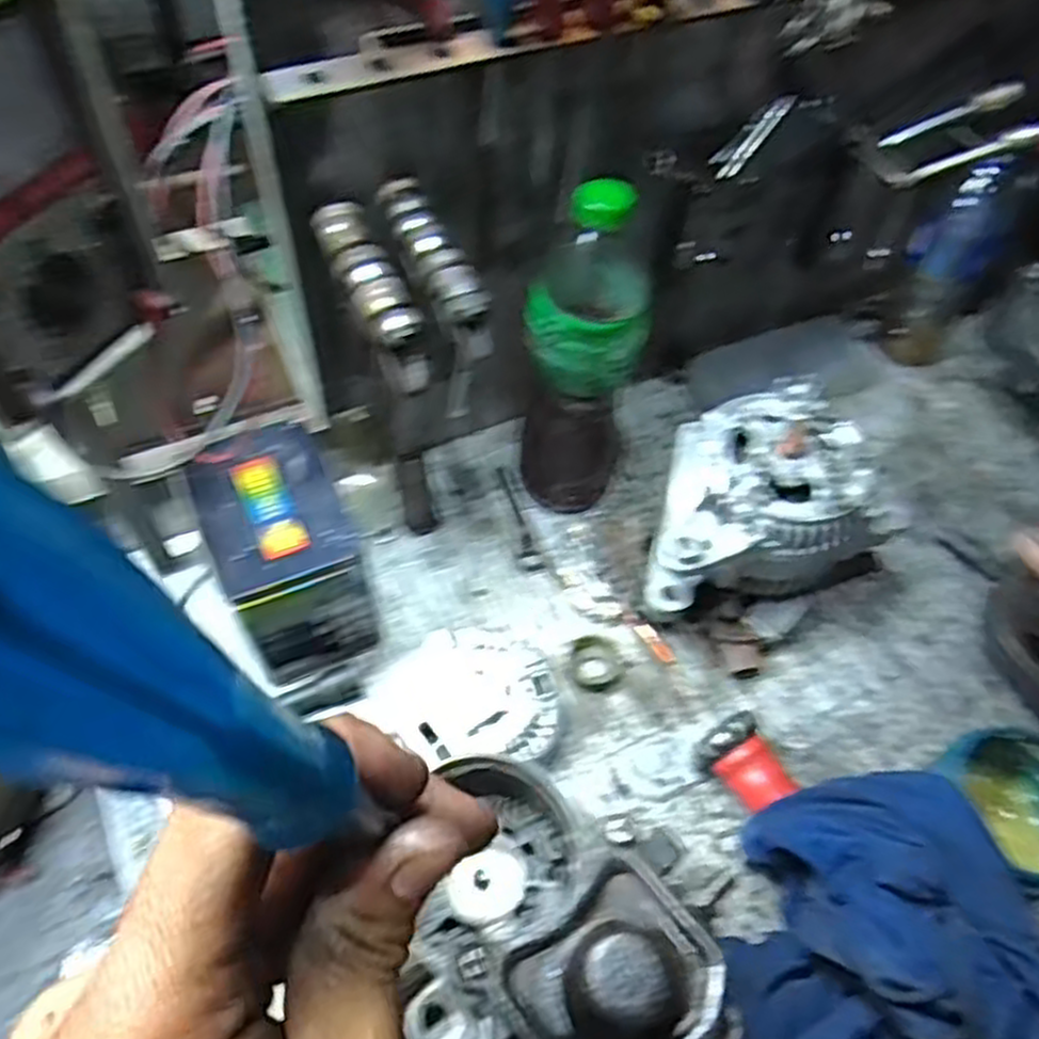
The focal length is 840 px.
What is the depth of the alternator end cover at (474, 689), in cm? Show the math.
Edges: (360, 707), (562, 707)
True size ≈ 13.7 cm
Size in the image = 562 - 360 = 202 px
Depth = focal length * true size / size in the image = 840 * 13.7 / 202 = 57.0 cm
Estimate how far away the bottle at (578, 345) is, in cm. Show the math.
Edges: (592, 178), (584, 511)
True size ≈ 24.0 cm
Size in the image = sqrt((592 - 584)^2 + (511 - 178)^2) = 333 px
Depth = focal length * true size / size in the image = 840 * 24.0 / 333 = 60.5 cm
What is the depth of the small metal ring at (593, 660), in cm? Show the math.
Edges: (596, 636), (596, 692)
True size ≈ 4.1 cm
Size in the image = 692 - 636 = 56 px
Depth = focal length * true size / size in the image = 840 * 4.1 / 56 = 61.5 cm
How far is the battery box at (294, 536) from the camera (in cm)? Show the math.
Edges: (243, 429), (332, 664)
True size ≈ 17.4 cm
Size in the image = sqrt((332 - 243)^2 + (664 - 429)^2) = 251 px
Depth = focal length * true size / size in the image = 840 * 17.4 / 251 = 58.2 cm
